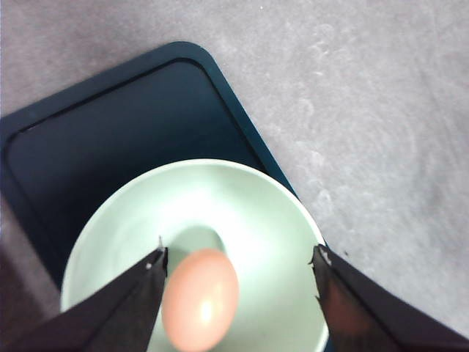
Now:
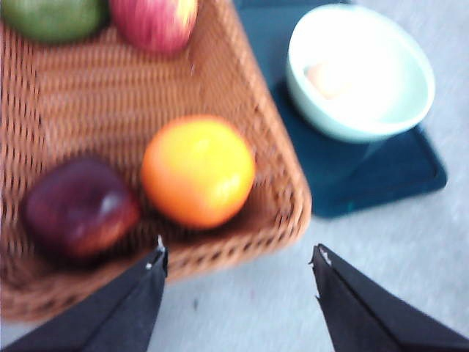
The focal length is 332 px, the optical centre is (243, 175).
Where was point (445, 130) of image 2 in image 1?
[376, 244]
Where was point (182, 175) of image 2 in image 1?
out of view
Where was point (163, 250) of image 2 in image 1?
on the gripper
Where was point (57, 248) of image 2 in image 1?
out of view
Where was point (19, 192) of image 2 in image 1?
out of view
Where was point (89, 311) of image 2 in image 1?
on the gripper
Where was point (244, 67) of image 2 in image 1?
out of view
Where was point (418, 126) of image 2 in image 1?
hidden
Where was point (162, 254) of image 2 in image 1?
on the gripper
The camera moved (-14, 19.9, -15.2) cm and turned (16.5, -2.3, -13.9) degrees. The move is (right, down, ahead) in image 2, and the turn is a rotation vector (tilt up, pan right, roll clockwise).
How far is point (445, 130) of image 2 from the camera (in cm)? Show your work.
Same point in image 1: (376, 244)
Lens distortion: small
Without the rotation = (376, 244) rotated by (-16.5, 2.3, 13.9) degrees = (374, 393)
Disparity in y = 393 − 130 = 263 px
Pixels from centre = 393 − 175 = 218 px
Depth = (focal length × move down − pixels from centre × move ahead) ÷ disparity = (332 × 19.9 − 218 × (-15.2)) ÷ 263 = (6606.8 − (-3313.6)) ÷ 263 = 9920.4 ÷ 263 = 37.7 cm
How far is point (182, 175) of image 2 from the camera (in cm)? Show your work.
Same point in image 1: out of view, so can't triangulate
Depth by eye ≈ 20.8 cm
